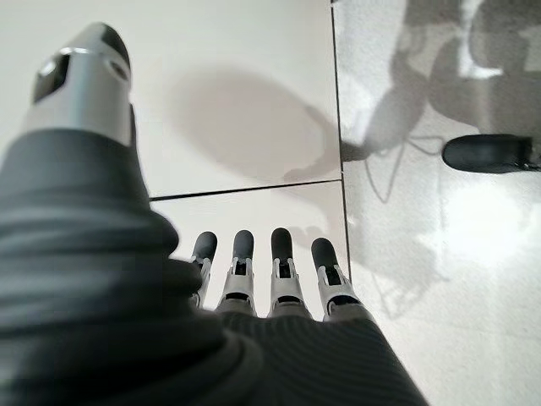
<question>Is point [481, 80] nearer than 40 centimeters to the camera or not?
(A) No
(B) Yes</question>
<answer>A</answer>
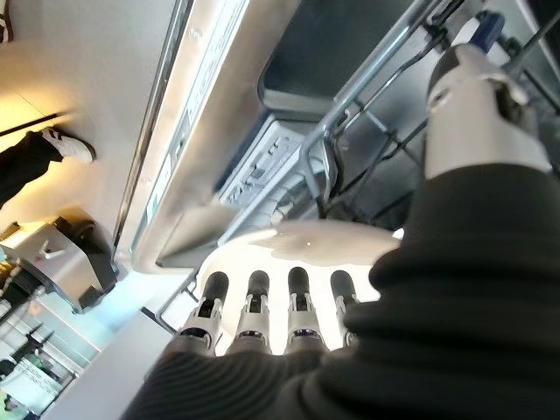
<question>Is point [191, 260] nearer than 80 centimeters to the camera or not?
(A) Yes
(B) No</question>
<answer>A</answer>
